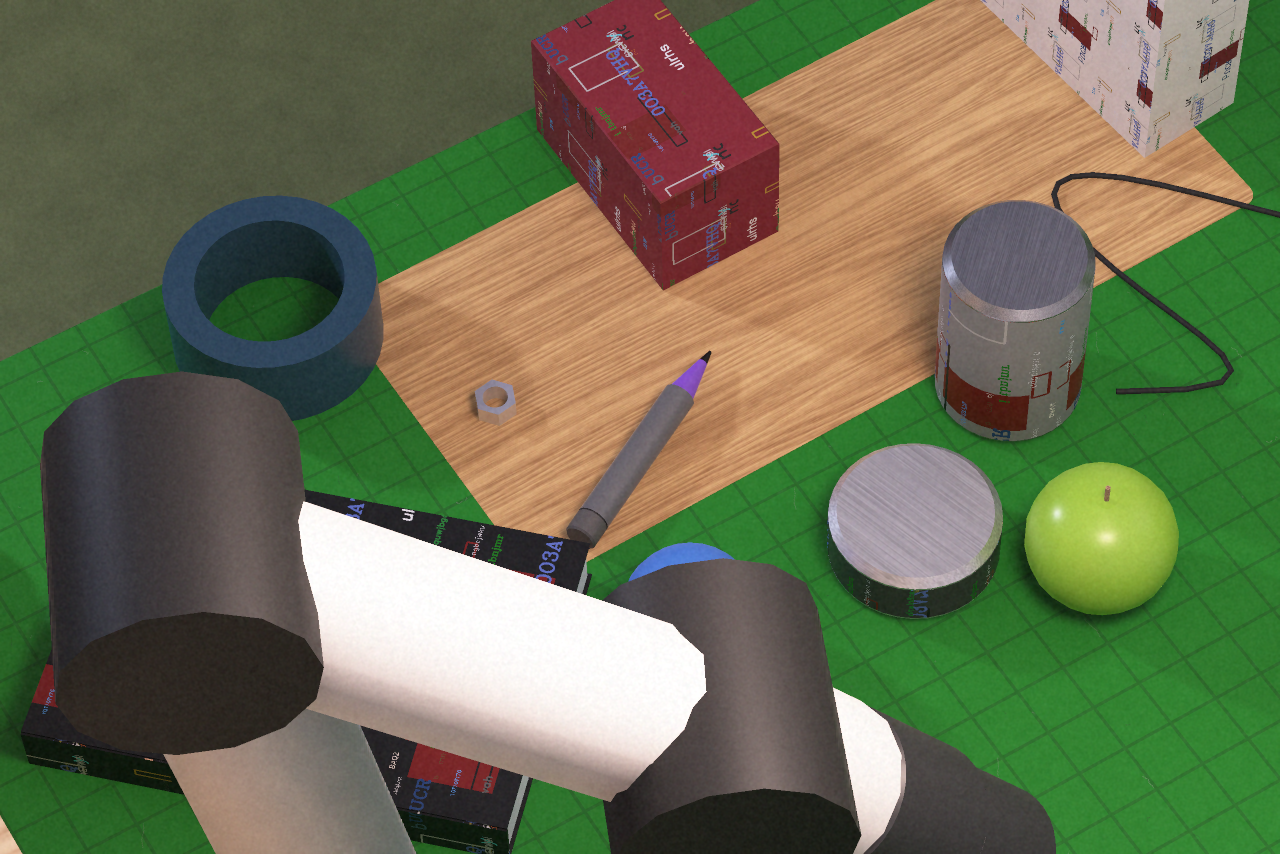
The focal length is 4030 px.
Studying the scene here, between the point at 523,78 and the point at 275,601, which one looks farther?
the point at 523,78

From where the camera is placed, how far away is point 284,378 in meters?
2.008

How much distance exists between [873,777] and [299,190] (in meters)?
1.862

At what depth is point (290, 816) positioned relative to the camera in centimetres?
143.1

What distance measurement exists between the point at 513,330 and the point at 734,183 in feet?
0.450

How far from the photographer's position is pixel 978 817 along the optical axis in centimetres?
152.1

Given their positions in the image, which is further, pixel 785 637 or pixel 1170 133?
pixel 1170 133

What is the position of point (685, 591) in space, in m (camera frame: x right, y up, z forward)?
(0.016, -0.058, 1.433)

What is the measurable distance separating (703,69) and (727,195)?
0.070m

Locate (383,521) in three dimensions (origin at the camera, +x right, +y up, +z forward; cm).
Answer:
(-12.5, -4.6, 196.9)

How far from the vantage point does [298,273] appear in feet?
6.846

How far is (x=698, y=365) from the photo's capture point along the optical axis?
80.25 inches

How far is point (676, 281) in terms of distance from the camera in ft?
6.824

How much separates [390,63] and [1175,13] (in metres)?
1.392

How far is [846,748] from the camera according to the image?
1455mm

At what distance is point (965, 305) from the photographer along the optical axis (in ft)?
6.370

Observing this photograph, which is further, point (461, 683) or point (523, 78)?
point (523, 78)
